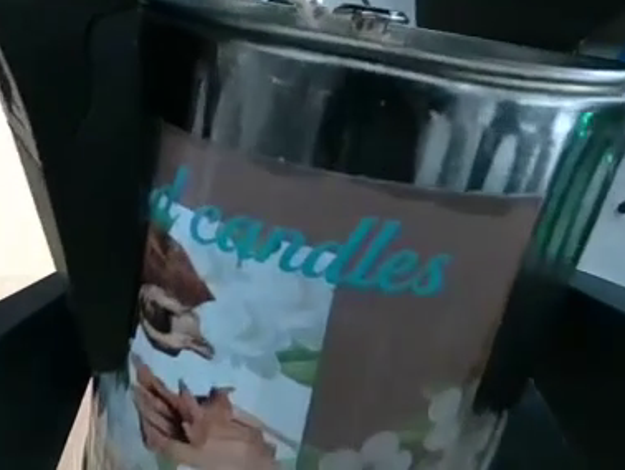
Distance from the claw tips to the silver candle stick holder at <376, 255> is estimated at 5.1 centimetres.
